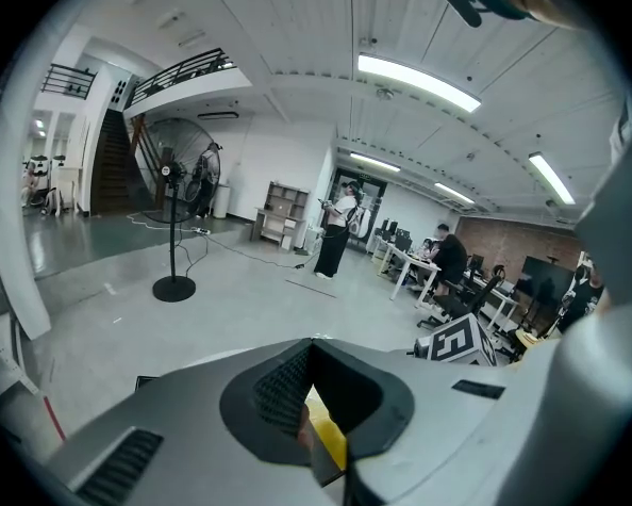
Input: Need to know the nearer one: the surface at [294, 176] or the surface at [384, 339].
a) the surface at [384, 339]
b) the surface at [294, 176]
Output: a
Input: Who's farther from the camera here, the surface at [460, 222] or the surface at [422, 259]?
a) the surface at [422, 259]
b) the surface at [460, 222]
Output: b
Input: closest to cam between the surface at [313, 228] and the surface at [276, 164]?
a) the surface at [276, 164]
b) the surface at [313, 228]
Output: a
Input: Find the distance between the surface at [186, 310] and the camera.
a) 1.8 m
b) 1.1 m
c) 3.1 m
d) 5.3 m
Output: b
Input: Can you measure the surface at [276, 164] to the surface at [294, 176]?
a) 1.3 m
b) 0.8 m
c) 0.5 m
Output: c
